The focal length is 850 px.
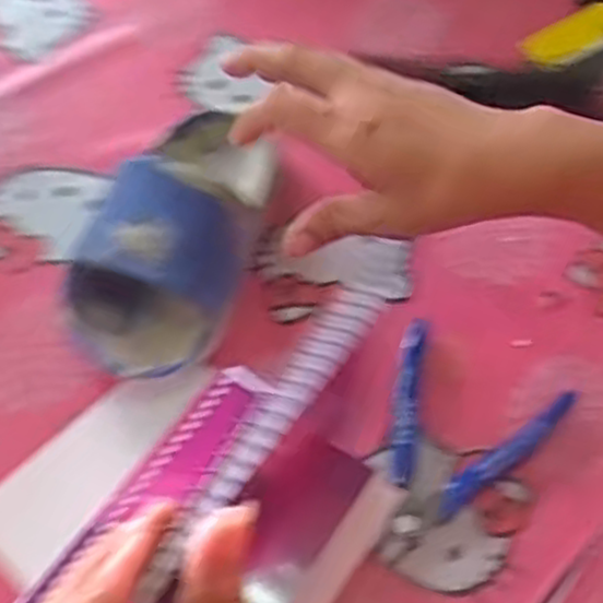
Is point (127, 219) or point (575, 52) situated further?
point (575, 52)

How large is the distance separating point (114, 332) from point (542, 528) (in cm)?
22.7

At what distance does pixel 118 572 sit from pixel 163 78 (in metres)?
0.385

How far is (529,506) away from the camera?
15.60 inches

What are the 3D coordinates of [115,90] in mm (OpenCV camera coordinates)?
(-114, -130, 527)

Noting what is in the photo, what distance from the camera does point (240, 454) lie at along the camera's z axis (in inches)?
10.55

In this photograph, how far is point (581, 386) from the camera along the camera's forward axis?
0.432 meters

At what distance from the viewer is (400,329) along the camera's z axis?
447 millimetres

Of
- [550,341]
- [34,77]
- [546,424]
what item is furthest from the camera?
[34,77]

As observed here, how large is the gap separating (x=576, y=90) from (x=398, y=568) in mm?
318

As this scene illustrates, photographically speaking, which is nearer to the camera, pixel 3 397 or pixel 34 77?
pixel 3 397

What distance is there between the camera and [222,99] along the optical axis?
524mm

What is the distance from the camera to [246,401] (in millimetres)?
351

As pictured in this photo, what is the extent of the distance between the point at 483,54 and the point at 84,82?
25.2 cm

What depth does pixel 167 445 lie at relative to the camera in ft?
1.111

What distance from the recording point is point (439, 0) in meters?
0.573

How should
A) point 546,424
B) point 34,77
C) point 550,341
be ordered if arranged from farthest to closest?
point 34,77, point 550,341, point 546,424

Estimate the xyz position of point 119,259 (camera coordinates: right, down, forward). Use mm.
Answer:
(-87, -20, 406)

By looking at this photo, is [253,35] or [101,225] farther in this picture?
[253,35]

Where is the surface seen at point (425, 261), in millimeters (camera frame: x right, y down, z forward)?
(67, -22, 461)

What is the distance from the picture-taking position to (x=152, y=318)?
0.424 m

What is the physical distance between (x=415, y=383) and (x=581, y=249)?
5.13 inches
